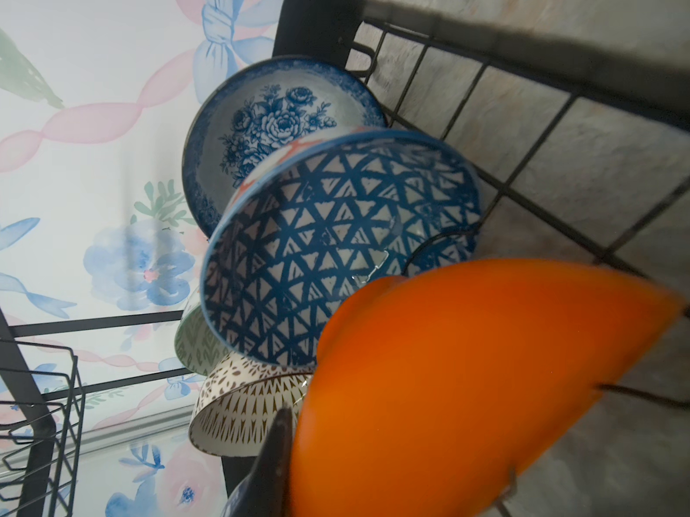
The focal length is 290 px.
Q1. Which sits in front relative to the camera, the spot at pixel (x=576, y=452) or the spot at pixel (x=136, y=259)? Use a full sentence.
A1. Between the spot at pixel (x=576, y=452) and the spot at pixel (x=136, y=259), the one closer to the camera is the spot at pixel (x=576, y=452).

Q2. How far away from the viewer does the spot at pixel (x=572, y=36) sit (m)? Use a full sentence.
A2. The spot at pixel (x=572, y=36) is at a depth of 0.119 m.

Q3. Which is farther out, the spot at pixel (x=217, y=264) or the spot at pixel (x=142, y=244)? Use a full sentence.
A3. Checking the spot at pixel (x=217, y=264) against the spot at pixel (x=142, y=244), the farther from the camera turns out to be the spot at pixel (x=142, y=244).

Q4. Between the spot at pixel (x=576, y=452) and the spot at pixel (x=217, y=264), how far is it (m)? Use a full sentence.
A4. The Euclidean distance from the spot at pixel (x=217, y=264) to the spot at pixel (x=576, y=452) measures 0.149 m.

